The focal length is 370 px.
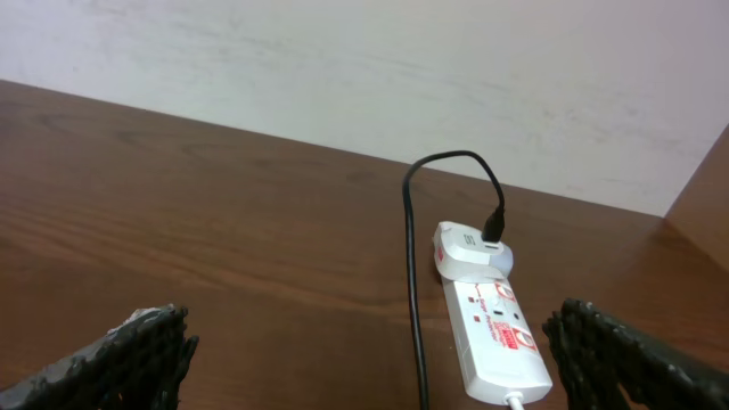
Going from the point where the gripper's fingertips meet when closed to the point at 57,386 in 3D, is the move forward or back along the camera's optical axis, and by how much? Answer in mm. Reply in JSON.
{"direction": "back", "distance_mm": 36}

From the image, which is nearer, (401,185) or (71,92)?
(401,185)

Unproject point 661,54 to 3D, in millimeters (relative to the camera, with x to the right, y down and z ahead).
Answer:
(429, -214, 523)

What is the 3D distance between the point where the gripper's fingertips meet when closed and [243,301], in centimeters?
23.7

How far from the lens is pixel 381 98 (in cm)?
57.9

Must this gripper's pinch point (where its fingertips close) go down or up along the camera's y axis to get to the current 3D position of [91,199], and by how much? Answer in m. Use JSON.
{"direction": "up", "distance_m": 0.039}

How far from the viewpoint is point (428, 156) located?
617 millimetres

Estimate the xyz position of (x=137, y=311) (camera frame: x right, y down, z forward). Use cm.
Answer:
(-17.0, 8.2, 27.9)

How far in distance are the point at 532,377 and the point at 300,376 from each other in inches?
6.61

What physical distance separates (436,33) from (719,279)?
0.513 m

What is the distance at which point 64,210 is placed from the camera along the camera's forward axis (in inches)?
14.36

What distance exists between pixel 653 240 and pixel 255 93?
0.657 m

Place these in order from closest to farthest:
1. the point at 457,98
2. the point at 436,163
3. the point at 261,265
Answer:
1. the point at 261,265
2. the point at 457,98
3. the point at 436,163

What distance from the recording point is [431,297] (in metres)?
0.347

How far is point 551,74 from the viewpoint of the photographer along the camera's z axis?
0.547m

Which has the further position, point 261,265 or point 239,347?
point 261,265

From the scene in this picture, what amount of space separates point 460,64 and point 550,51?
0.128 meters

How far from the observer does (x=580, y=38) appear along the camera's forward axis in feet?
1.705

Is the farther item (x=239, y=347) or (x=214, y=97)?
(x=214, y=97)

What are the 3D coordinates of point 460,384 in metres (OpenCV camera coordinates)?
(0.075, 0.136, 0.276)

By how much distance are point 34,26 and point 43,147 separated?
23.7cm

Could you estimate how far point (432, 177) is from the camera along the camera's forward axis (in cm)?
58.0

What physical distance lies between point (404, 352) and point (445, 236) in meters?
0.126

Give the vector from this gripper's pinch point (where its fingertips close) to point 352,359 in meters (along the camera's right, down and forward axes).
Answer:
(-0.006, 0.082, 0.181)

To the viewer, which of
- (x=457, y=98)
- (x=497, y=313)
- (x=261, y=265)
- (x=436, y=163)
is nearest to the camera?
(x=497, y=313)

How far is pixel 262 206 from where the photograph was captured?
0.430 metres

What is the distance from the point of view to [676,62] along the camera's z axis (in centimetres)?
52.8
